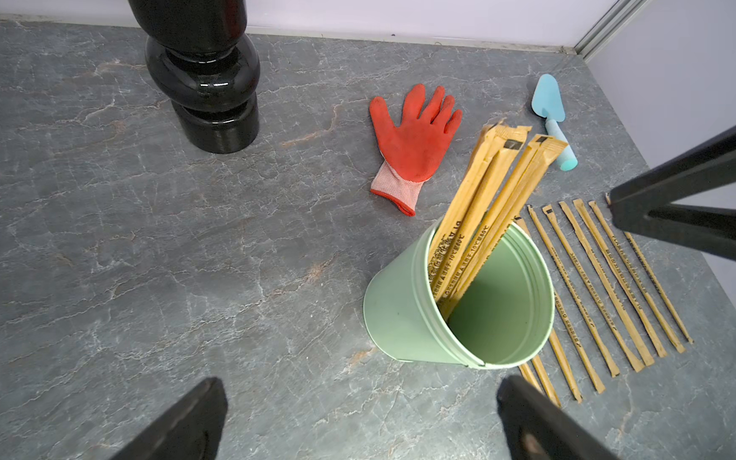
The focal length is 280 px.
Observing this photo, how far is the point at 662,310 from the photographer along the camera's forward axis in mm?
456

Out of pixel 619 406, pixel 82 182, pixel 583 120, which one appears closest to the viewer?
pixel 82 182

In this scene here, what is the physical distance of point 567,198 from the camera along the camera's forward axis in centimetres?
48.9

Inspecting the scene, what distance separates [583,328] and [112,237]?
0.584 m

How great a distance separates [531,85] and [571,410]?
52.7 centimetres

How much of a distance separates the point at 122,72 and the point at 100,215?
186 mm

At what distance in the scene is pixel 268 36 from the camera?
438mm

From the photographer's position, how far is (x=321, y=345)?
30.1 centimetres

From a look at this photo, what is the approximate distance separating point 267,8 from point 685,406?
798 millimetres

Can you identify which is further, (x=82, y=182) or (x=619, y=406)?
(x=619, y=406)

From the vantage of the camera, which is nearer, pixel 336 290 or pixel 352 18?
pixel 336 290

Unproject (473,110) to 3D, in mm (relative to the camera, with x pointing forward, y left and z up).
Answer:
(503, -181, 193)

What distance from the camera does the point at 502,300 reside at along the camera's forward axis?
0.255 metres

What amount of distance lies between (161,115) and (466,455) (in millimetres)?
507

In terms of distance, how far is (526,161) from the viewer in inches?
7.02

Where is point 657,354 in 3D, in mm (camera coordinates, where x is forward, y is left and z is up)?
(421, -411, -167)

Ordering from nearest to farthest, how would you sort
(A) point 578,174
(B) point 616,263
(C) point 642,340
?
(C) point 642,340 → (B) point 616,263 → (A) point 578,174

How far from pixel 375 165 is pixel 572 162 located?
1.093 feet

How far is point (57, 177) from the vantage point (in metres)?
0.287

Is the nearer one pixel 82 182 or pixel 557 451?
pixel 557 451

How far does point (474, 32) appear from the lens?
0.584 meters

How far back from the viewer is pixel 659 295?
465 millimetres

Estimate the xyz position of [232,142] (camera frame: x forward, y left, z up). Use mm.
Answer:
(334, 163, 98)
